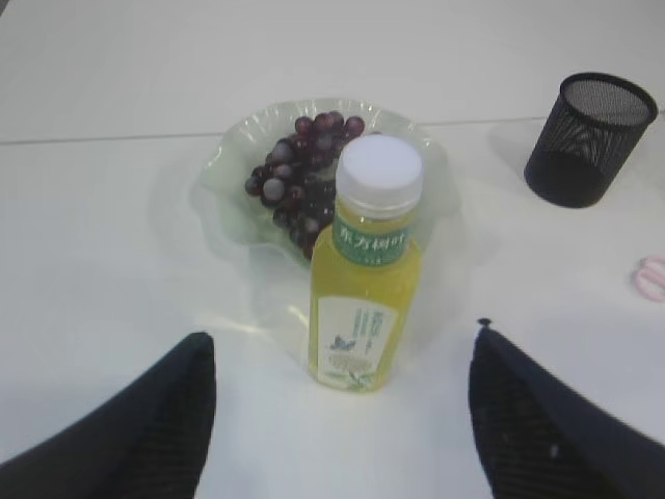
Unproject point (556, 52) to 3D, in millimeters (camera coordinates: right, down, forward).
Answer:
(300, -241, 690)

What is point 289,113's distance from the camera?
49.8 centimetres

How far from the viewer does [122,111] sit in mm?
565

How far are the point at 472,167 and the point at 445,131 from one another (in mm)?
61

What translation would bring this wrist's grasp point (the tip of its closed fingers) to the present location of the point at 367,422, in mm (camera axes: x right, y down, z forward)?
(22, 101, 239)

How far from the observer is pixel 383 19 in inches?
28.59

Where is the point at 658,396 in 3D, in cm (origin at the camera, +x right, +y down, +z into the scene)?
(24.2, 12.2, 38.2)

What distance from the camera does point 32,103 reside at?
1.853 feet

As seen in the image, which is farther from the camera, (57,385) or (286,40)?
(286,40)

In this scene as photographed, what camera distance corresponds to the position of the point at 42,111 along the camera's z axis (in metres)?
0.557

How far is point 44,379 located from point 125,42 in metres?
0.453

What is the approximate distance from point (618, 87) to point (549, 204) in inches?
4.76

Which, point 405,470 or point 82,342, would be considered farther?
point 82,342

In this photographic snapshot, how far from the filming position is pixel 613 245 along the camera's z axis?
47.5 cm

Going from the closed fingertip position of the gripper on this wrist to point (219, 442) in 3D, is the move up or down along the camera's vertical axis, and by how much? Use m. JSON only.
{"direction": "down", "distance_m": 0.109}

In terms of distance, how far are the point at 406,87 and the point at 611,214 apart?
26.9cm

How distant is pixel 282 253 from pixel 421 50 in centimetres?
38.2

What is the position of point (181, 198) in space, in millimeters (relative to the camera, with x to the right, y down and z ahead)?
(-144, -33, 487)

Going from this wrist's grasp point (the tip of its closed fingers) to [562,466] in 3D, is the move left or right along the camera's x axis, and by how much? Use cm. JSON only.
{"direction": "right", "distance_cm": 3.1}

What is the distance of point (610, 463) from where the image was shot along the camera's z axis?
0.068 m

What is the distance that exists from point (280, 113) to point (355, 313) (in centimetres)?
27.3

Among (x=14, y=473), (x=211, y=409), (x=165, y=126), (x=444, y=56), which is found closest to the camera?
(x=14, y=473)

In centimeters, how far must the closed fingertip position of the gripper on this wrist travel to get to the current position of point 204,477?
26.0

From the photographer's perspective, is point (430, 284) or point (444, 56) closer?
point (430, 284)

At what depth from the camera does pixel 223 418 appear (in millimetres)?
356

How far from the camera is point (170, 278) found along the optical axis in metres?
0.428

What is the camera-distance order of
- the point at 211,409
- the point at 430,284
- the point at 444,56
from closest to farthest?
1. the point at 211,409
2. the point at 430,284
3. the point at 444,56
